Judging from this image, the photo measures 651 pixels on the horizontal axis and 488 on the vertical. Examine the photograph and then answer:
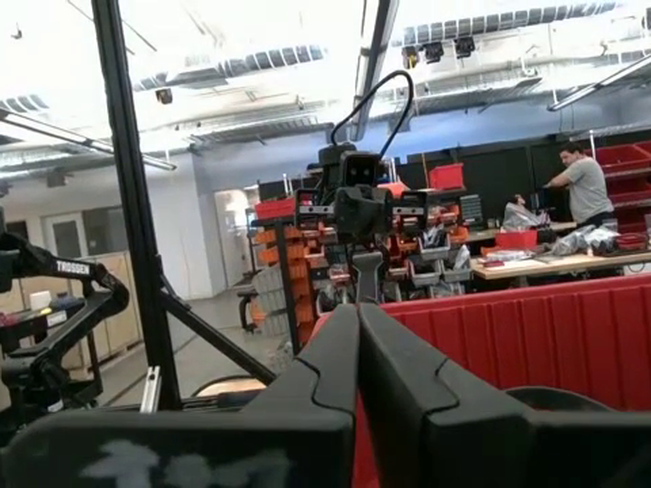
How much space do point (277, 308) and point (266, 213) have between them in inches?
25.80

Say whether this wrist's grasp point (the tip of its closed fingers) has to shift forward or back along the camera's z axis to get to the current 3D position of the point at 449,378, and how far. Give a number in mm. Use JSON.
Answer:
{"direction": "back", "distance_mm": 43}

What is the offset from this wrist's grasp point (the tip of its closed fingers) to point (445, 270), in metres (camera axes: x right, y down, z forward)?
(0.617, 0.119, 2.207)

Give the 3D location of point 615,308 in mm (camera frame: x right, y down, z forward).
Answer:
(308, 69, 475)

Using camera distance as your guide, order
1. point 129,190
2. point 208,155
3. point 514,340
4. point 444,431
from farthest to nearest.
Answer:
point 208,155 → point 129,190 → point 514,340 → point 444,431

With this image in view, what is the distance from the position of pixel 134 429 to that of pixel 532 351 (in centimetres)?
52.0

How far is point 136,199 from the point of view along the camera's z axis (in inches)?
28.93

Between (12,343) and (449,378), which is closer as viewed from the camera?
(449,378)

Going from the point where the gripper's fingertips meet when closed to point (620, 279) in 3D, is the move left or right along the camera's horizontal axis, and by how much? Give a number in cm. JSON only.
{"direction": "right", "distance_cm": 30.9}

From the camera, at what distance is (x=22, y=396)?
2.476 feet

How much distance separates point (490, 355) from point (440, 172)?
2.093m

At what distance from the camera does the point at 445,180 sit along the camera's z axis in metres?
2.461

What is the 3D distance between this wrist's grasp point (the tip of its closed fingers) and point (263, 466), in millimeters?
75

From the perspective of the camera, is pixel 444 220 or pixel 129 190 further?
pixel 444 220

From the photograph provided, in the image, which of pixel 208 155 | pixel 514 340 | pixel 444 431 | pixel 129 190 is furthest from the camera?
pixel 208 155

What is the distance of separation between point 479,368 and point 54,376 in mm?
736

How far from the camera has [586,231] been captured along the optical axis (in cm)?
262.0

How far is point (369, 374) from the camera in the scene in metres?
0.086

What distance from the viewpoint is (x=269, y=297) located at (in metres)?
3.039

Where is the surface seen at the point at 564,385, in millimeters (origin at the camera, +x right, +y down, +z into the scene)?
(258, 153, 478)

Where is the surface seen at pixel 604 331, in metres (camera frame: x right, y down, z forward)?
(0.297, 0.094, 0.475)

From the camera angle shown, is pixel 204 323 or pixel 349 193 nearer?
pixel 349 193

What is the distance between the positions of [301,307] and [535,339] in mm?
2416

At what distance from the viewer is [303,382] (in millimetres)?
64

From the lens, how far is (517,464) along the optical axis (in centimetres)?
3.8

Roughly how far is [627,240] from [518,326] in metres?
2.350

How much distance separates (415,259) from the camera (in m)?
2.398
